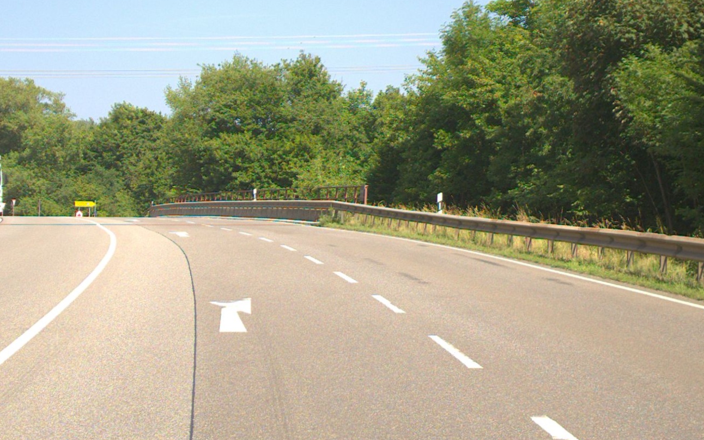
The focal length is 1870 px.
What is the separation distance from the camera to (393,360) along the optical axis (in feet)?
49.5

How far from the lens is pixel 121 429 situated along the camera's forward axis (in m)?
10.9

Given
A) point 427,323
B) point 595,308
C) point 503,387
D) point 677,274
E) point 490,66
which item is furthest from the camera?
point 490,66

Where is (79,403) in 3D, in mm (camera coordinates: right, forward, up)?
(-1759, 12041, -1178)

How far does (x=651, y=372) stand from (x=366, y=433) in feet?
14.0

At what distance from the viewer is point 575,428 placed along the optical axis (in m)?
11.2

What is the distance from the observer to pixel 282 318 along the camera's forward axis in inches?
755

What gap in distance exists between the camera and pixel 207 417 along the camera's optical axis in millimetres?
11491

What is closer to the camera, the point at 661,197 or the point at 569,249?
the point at 569,249

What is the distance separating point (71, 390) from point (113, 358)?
223 centimetres

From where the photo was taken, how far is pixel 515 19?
62.7 meters

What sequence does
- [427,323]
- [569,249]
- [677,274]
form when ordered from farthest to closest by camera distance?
1. [569,249]
2. [677,274]
3. [427,323]

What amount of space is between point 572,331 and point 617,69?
27453 mm

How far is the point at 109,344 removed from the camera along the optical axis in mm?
16096

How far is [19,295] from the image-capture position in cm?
2203

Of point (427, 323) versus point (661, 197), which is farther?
point (661, 197)

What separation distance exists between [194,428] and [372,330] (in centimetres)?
703

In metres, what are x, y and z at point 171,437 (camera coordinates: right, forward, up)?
(-1.01, 10.53, -1.22)

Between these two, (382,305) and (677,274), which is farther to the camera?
(677,274)

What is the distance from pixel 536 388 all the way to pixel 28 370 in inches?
149

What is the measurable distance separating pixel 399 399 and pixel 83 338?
499cm

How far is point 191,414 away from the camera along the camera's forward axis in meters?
11.6

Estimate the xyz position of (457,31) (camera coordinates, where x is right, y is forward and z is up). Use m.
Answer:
(3.56, 62.97, 6.33)
